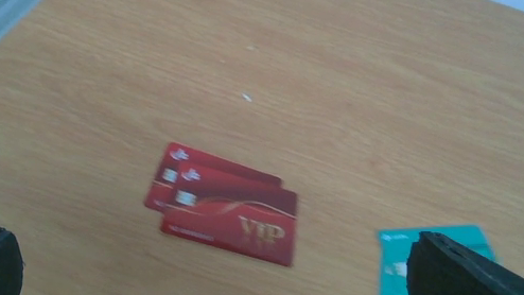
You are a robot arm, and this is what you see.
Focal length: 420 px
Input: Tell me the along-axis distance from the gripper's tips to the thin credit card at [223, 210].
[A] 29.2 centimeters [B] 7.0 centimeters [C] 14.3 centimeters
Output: C
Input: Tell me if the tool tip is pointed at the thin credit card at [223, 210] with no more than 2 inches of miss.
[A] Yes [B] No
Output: B
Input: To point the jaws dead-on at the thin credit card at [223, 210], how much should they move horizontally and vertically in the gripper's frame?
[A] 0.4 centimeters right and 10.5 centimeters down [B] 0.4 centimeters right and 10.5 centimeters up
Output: A
